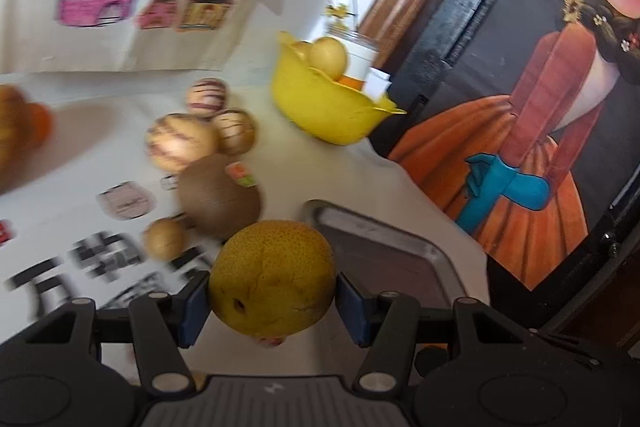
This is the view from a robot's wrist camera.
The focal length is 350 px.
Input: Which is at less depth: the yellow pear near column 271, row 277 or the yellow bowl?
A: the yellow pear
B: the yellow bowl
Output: A
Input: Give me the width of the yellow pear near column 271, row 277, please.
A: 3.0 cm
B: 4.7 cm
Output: B
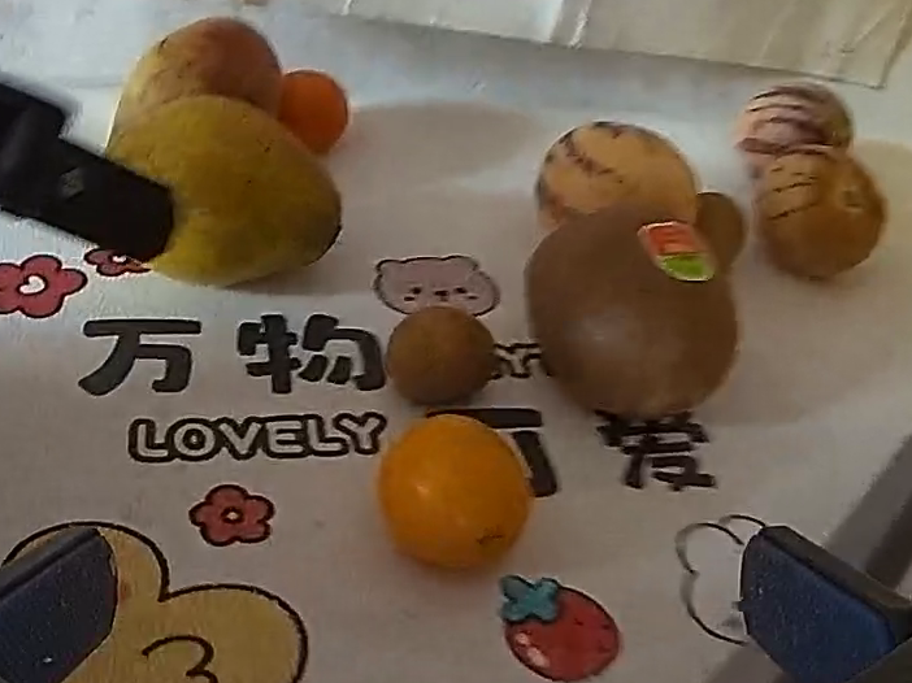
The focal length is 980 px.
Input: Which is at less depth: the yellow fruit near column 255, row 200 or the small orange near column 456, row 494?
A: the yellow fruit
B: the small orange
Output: B
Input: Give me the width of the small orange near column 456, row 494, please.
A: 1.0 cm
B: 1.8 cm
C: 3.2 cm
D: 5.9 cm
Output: C
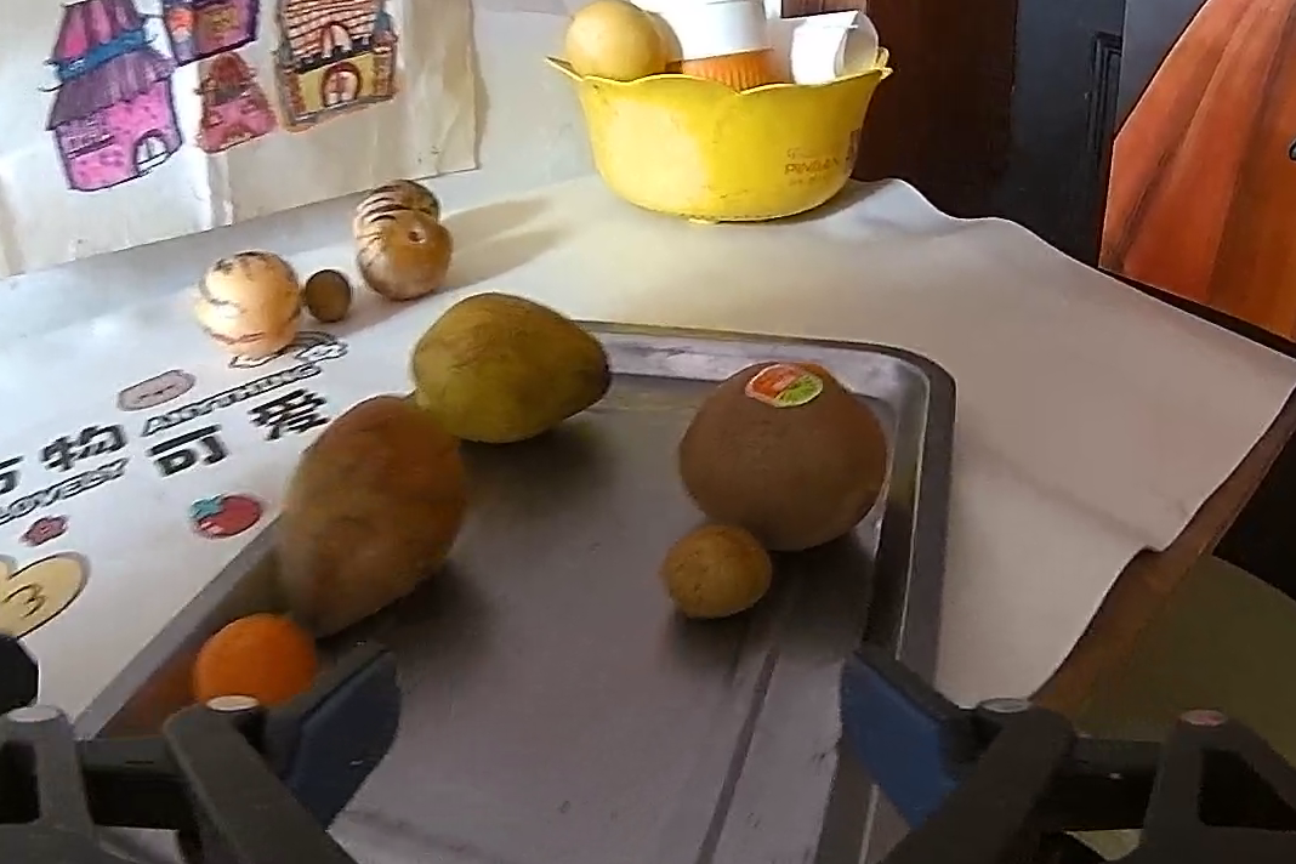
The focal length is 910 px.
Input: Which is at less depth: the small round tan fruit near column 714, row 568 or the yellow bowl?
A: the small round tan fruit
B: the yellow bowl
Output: A
